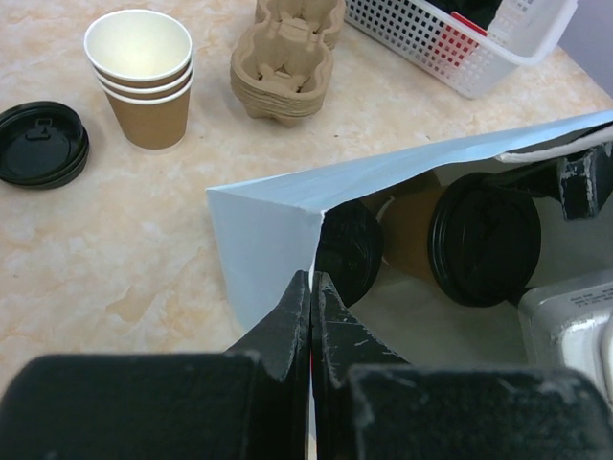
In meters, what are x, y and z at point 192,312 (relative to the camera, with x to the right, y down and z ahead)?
(-0.104, 0.075, 0.377)

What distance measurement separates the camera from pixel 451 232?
0.851 feet

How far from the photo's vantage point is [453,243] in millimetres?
259

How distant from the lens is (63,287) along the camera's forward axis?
36.5 cm

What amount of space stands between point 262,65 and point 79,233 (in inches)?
10.86

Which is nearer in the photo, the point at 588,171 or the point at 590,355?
the point at 590,355

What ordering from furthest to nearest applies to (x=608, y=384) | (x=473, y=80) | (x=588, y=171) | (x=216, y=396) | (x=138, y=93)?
1. (x=473, y=80)
2. (x=138, y=93)
3. (x=588, y=171)
4. (x=608, y=384)
5. (x=216, y=396)

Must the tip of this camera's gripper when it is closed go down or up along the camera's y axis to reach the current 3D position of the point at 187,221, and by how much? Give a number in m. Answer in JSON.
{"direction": "up", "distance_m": 0.028}

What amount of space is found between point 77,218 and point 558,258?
15.91 inches

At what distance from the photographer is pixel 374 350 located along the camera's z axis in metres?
0.080

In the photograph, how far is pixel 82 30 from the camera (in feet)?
1.664

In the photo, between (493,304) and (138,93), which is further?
(138,93)

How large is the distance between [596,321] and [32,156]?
456 millimetres

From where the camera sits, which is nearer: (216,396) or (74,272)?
(216,396)

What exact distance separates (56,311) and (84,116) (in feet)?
0.714

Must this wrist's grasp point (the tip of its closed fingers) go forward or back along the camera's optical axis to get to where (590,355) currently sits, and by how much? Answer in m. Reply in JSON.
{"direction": "back", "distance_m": 0.043}

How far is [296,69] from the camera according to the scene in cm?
49.3

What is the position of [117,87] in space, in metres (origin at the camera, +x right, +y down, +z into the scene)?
(-0.158, -0.119, 0.346)

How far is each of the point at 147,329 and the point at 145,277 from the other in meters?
0.049

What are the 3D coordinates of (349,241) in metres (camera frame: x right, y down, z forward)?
(0.032, 0.008, 0.310)

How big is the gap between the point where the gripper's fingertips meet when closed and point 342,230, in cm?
16.2

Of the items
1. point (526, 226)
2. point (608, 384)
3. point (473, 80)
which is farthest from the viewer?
point (473, 80)

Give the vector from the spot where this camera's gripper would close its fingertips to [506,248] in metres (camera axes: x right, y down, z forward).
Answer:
(0.127, -0.007, 0.115)

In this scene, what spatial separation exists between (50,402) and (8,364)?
381 mm

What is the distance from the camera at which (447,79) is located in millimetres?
582

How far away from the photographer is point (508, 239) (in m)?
0.263

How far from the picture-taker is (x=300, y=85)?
0.491 metres
